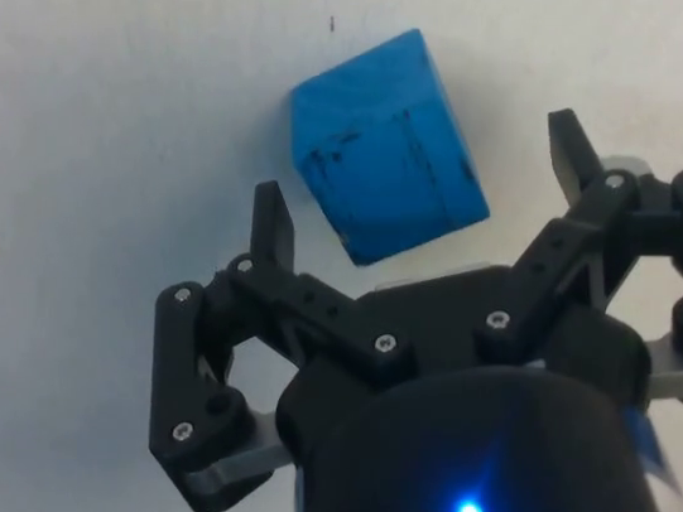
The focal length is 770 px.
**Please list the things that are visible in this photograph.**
The photograph shows a block with dark marks, a robotic gripper with metal screws, a glowing light and a pale surface.

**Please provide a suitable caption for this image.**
A robotic gripper is positioned with its open fingers near a scuffed block on a pale surface.

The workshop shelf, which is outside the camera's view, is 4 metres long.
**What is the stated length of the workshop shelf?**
The workshop shelf is stated to be 4 metres long.

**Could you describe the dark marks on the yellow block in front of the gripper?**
The block is blue rather than yellow, and it bears dark smudges and scuffs.

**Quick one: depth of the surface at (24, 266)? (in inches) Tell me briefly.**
In this image, the depth of the surface at (24, 266) is roughly 12.6 inches.

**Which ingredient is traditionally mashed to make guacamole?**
Avocado

